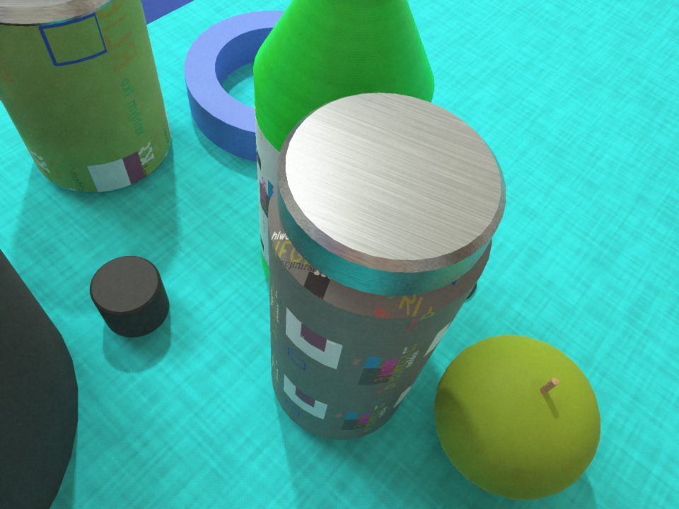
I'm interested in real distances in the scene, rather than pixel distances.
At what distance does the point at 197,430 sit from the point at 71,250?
0.115 m

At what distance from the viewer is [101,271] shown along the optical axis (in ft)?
0.805

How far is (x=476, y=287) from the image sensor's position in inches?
11.33

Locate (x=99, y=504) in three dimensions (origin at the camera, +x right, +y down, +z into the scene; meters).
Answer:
(-0.095, 0.099, 0.219)

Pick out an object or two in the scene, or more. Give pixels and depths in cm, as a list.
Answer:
- cylinder (130, 296): 24.0 cm

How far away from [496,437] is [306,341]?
0.084 meters

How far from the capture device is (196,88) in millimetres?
315

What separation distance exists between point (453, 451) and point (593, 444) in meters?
0.051

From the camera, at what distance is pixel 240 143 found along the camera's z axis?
31.2 centimetres

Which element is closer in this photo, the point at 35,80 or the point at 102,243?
the point at 35,80

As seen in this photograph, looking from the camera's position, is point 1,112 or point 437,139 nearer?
point 437,139

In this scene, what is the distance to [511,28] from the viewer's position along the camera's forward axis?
41.5 centimetres

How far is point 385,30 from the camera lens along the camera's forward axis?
0.528 feet

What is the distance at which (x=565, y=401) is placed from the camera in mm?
199

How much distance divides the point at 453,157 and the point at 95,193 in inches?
8.94

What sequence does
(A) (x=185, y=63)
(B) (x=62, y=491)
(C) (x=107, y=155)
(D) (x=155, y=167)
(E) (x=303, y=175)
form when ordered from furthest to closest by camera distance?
(A) (x=185, y=63) → (D) (x=155, y=167) → (C) (x=107, y=155) → (B) (x=62, y=491) → (E) (x=303, y=175)

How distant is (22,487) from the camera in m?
0.190

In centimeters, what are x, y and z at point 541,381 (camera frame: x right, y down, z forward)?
(7.4, 4.6, 20.2)
